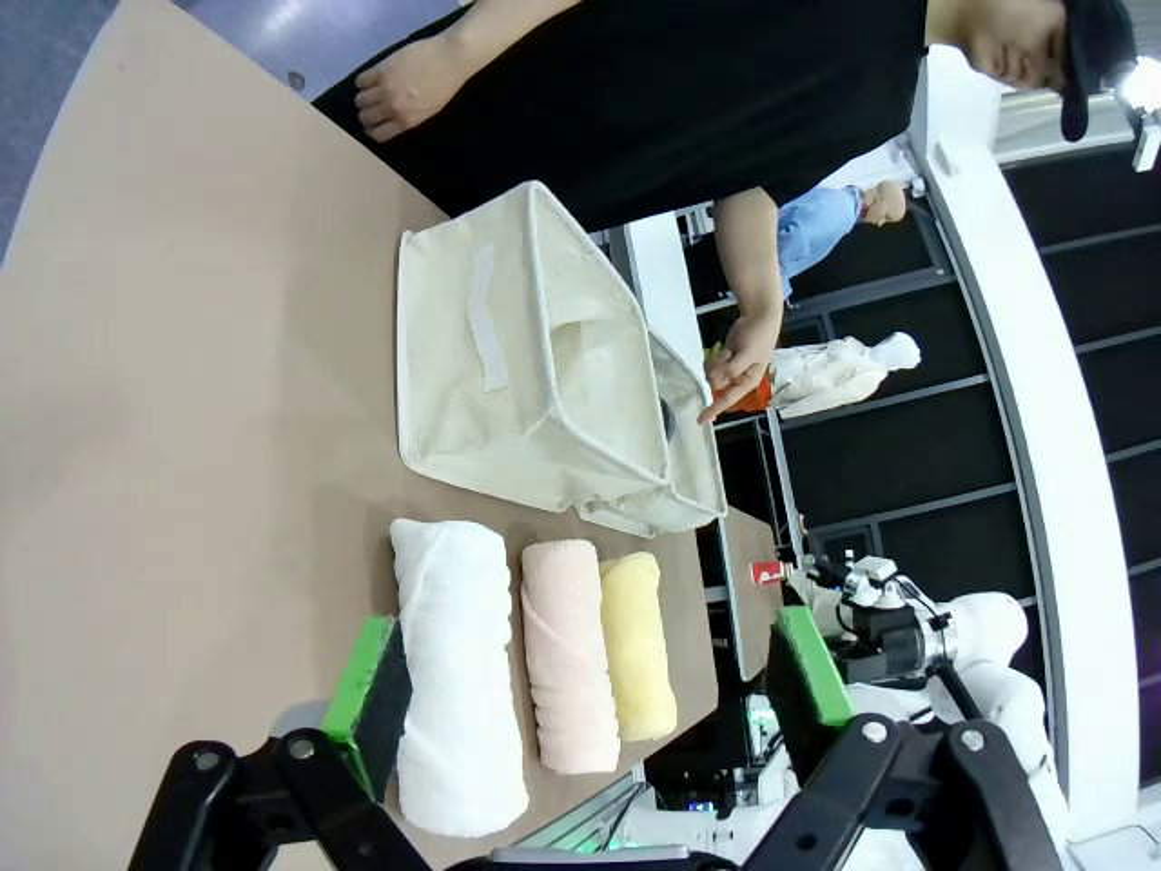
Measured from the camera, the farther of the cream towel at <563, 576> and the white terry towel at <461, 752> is the cream towel.
